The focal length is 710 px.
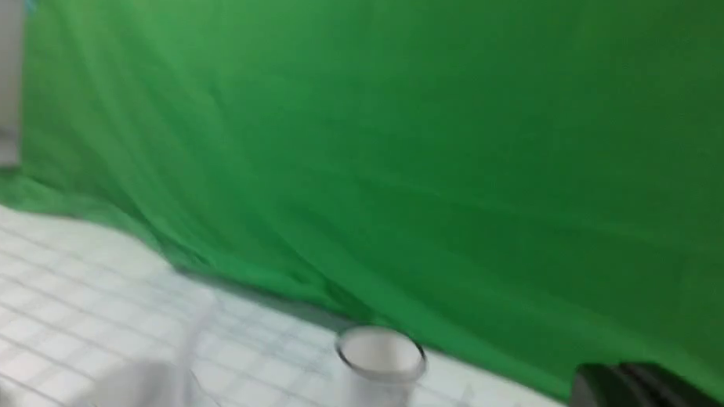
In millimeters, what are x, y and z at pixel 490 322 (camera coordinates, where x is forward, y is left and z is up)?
(723, -132, -122)

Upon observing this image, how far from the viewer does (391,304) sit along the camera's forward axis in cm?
75.7

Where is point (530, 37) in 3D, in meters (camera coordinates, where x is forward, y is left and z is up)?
(0.627, -0.147, 0.145)

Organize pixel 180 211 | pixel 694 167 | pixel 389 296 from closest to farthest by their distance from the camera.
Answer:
pixel 694 167 → pixel 389 296 → pixel 180 211

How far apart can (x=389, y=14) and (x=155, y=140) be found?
0.34 meters

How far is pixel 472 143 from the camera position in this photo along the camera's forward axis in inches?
26.71

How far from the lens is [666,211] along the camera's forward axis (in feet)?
2.04

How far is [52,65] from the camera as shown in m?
0.90

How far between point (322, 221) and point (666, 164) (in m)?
0.35

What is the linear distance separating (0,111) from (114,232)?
1.665 ft

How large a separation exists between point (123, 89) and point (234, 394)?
0.42m

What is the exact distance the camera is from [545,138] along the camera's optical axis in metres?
0.65

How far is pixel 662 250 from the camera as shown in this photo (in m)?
0.63

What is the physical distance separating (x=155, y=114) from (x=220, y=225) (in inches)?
5.92

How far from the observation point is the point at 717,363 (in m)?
0.64

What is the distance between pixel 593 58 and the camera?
1.998ft

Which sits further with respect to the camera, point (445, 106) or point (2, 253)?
point (2, 253)

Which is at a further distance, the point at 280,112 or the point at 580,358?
the point at 280,112

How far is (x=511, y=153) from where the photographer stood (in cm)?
66.5

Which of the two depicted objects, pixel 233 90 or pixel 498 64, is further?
pixel 233 90

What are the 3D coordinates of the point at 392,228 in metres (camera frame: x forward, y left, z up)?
(0.742, -0.032, -0.026)

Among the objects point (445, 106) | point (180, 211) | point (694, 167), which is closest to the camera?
point (694, 167)

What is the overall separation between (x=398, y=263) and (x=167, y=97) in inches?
13.01
